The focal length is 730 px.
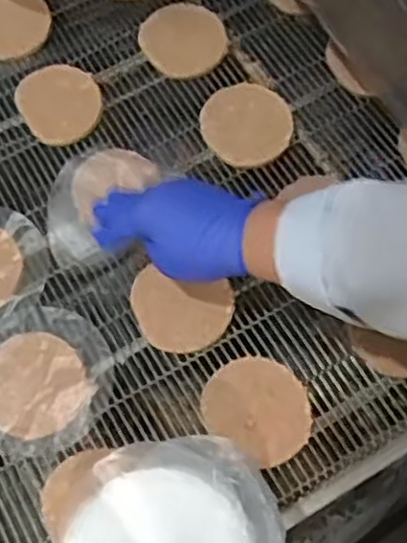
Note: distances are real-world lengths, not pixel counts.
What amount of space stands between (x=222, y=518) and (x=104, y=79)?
44.1cm

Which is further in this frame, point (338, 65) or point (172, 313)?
point (338, 65)

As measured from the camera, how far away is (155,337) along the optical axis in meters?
0.594

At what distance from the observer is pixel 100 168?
664 millimetres

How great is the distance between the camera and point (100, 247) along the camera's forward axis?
62.8cm

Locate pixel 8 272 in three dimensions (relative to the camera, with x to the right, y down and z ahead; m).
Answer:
(-0.165, 0.001, 0.627)

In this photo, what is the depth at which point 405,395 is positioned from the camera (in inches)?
22.02

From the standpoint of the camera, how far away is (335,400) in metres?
0.559

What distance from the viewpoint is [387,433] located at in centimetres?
55.2

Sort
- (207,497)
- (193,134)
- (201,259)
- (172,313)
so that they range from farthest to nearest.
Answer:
(193,134), (172,313), (201,259), (207,497)

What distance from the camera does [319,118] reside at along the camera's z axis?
0.679m

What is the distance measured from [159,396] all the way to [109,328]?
0.232 ft

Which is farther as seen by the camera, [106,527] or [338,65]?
[338,65]

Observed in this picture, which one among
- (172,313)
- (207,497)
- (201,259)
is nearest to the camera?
(207,497)

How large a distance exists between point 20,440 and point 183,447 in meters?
0.154

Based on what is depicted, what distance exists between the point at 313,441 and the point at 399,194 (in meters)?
0.215

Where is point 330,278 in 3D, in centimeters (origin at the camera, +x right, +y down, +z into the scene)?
(8.1, 0.4, 46.6)

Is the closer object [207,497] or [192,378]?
[207,497]

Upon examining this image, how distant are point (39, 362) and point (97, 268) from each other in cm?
9.3

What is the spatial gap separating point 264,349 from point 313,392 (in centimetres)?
5.2

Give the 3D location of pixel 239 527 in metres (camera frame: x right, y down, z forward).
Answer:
(0.023, 0.165, 0.462)

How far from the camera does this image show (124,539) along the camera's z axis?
0.474 m

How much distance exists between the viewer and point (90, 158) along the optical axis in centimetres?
67.1
